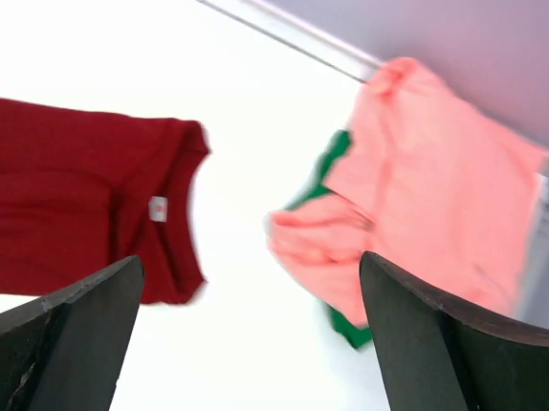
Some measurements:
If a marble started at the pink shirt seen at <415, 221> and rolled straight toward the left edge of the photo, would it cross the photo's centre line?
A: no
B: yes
B
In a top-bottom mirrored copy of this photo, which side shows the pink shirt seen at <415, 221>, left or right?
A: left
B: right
B
